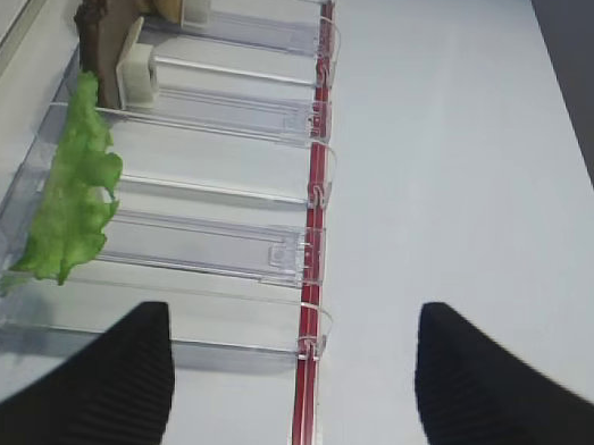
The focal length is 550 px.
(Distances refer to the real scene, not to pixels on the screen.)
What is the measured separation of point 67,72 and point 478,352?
391mm

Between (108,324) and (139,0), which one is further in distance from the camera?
(139,0)

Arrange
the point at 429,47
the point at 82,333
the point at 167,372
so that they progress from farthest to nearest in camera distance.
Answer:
1. the point at 429,47
2. the point at 82,333
3. the point at 167,372

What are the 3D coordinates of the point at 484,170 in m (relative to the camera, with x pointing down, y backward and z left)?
(-0.037, -0.402, -0.136)

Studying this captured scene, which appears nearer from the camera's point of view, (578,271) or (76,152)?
(76,152)

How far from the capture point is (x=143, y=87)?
1.214 ft

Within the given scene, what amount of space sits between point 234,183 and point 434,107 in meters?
0.178

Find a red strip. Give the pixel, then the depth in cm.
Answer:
(314, 254), 33.9 cm

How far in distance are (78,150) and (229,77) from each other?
19.8cm

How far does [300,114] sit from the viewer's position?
1.348 ft

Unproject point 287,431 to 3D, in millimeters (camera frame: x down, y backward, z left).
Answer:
(103, -276, 4)

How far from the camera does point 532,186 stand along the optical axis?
39.9 centimetres

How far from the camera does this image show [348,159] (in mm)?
390

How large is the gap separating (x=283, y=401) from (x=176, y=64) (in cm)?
26.8

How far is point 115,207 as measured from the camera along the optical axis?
0.779ft

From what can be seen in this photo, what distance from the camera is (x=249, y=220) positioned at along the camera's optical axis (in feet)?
1.140

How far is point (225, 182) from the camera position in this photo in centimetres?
36.4

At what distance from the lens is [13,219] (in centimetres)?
32.6
